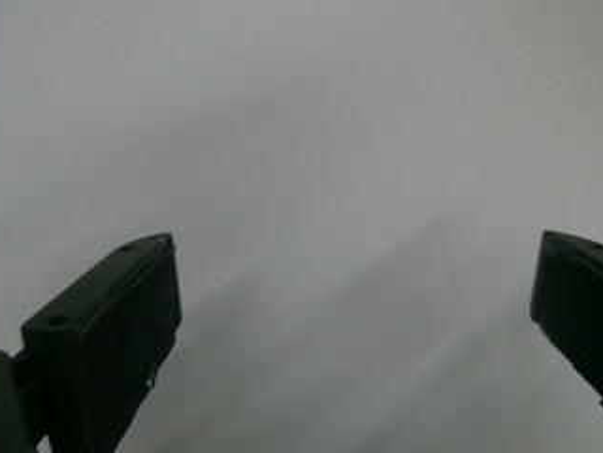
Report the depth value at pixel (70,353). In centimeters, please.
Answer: It's about 6.0 cm away.
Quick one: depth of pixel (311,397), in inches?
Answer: I'd estimate 4.3 in.
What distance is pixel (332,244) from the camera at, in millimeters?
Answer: Looks like 129 mm.
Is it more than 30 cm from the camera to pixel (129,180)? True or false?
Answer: False.
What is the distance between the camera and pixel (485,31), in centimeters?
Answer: Estimated at 17.4 cm.
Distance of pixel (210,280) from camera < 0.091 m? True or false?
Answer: False.
